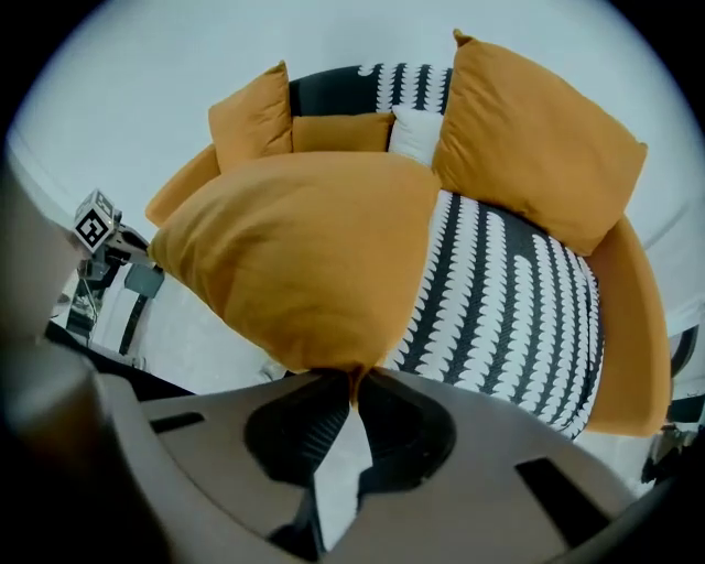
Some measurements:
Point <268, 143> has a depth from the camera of 42.3 centimeters.
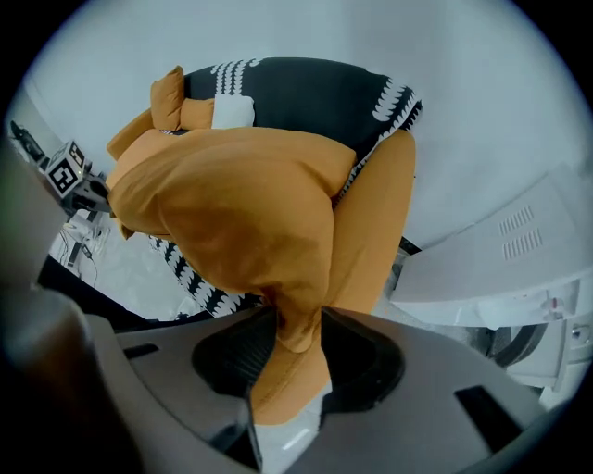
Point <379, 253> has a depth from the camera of 14.6 centimeters.
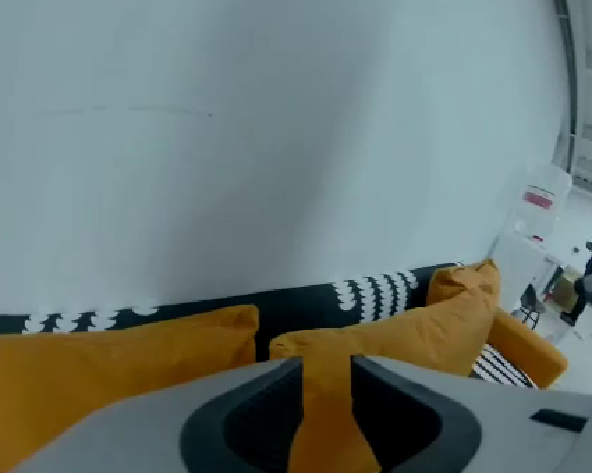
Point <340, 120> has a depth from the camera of 31.9 centimeters.
